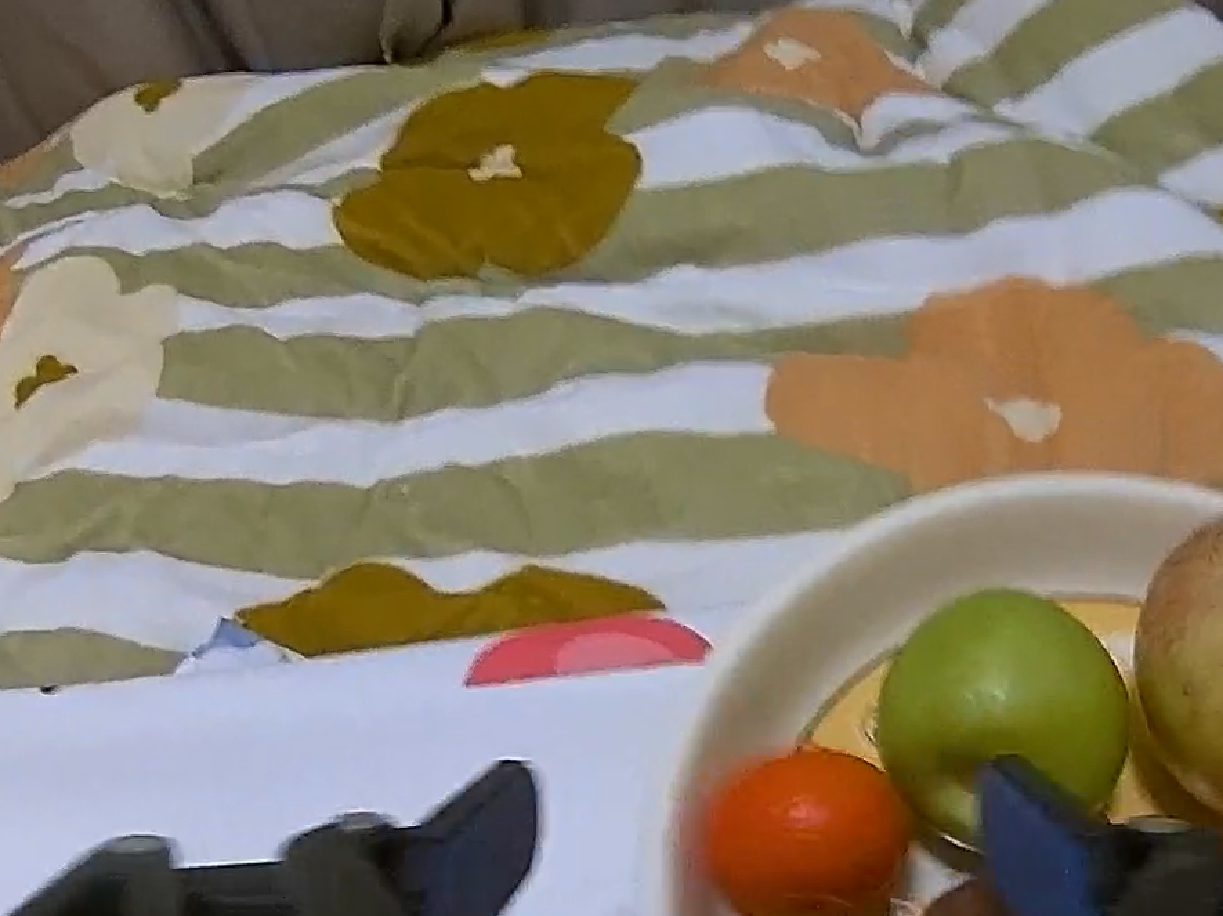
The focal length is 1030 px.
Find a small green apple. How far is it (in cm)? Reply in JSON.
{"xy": [999, 708], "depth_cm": 18.5}
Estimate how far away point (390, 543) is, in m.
0.558
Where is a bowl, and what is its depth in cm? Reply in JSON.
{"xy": [840, 601], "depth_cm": 23.5}
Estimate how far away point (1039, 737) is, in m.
0.184
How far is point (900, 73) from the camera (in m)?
0.918
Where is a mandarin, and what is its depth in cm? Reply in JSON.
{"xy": [804, 819], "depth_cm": 18.4}
